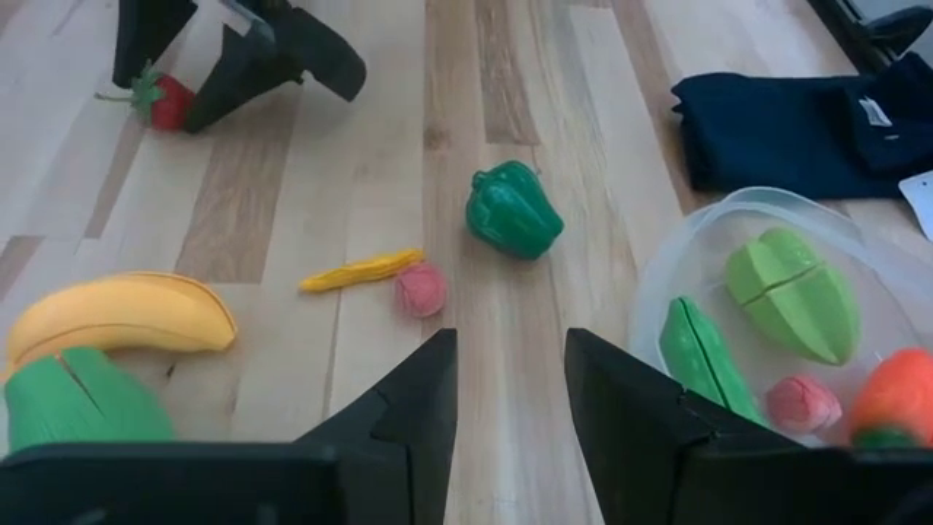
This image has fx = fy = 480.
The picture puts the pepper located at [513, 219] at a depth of 257 millimetres.
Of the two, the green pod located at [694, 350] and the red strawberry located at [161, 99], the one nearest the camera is the green pod.
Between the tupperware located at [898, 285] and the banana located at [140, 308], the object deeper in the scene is the tupperware.
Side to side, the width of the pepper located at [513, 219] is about 45 millimetres.
